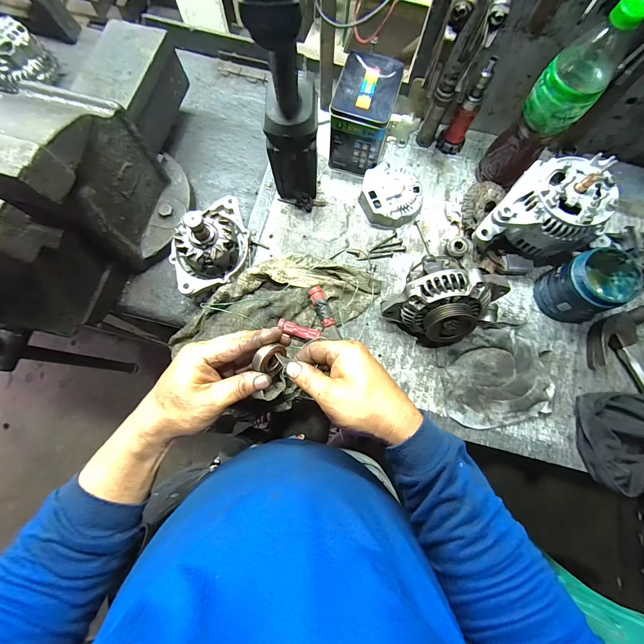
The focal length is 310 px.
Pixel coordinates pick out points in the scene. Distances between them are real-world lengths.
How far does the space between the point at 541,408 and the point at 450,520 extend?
312mm

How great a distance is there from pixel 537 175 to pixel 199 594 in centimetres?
60.8

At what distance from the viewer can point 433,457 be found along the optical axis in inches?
10.56

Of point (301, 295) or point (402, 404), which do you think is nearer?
point (402, 404)

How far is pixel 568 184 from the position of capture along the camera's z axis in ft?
1.421

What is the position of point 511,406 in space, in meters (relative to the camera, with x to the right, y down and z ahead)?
(0.298, 0.132, 0.486)

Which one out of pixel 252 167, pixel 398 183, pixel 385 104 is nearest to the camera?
pixel 385 104

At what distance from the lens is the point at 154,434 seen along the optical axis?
11.55 inches

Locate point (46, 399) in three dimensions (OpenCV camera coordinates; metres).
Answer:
(-1.165, 0.327, 1.312)

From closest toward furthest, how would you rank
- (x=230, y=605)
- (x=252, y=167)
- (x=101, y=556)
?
(x=230, y=605) < (x=101, y=556) < (x=252, y=167)

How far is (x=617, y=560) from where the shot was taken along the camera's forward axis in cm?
120.5

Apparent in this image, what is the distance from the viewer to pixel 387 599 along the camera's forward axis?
0.207 meters

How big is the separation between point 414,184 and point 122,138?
1.535ft

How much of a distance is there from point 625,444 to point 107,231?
835 millimetres

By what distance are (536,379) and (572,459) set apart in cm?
13.4

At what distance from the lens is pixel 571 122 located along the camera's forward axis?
42.7 cm

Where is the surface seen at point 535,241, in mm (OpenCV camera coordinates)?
(328, -124, 476)

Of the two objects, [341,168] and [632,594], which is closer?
[341,168]

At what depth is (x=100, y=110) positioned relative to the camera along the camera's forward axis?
42.5cm

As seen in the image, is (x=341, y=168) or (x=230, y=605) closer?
(x=230, y=605)

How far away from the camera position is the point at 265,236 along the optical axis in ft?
1.845

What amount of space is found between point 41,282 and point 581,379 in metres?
0.819

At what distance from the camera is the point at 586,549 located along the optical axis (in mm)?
1247
